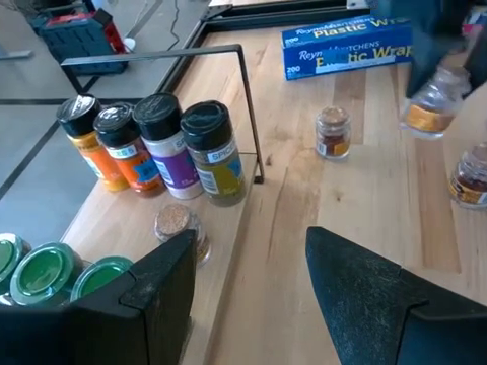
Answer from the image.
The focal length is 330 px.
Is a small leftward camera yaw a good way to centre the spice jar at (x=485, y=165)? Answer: no
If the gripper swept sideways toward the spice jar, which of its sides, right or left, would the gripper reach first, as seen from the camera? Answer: left
